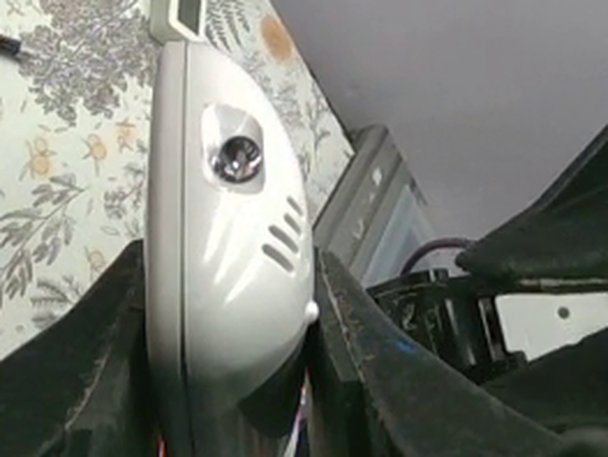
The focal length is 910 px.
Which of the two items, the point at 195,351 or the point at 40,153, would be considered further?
the point at 40,153

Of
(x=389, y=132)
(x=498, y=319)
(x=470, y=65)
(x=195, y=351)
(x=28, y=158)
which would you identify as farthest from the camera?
(x=389, y=132)

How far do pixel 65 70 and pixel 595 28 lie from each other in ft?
1.41

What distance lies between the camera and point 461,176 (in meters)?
0.84

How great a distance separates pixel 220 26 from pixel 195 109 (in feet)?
1.87

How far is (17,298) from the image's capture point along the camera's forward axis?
0.44 m

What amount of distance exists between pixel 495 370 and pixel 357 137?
0.35 metres

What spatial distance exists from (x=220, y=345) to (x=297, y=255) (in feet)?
0.05

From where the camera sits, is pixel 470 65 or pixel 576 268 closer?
pixel 576 268

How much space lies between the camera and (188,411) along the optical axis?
104 mm

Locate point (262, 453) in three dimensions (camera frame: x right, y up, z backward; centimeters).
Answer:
(-0.5, -2.9, -11.8)

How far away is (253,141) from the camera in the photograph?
104mm

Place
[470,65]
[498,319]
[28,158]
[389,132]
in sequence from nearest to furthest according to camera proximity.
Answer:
[28,158] → [498,319] → [470,65] → [389,132]

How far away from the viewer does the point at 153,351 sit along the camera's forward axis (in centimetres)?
9.8

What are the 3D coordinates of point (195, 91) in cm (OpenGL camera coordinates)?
(-1.3, 1.6, -10.5)

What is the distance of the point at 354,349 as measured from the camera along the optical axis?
0.326 ft

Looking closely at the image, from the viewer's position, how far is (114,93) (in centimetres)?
53.7

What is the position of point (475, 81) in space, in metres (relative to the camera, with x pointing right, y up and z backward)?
(0.145, 0.126, -0.778)

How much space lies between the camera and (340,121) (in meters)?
0.83

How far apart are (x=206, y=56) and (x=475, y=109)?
707 millimetres

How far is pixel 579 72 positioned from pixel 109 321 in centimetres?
70.1

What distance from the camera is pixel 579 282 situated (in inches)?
6.48
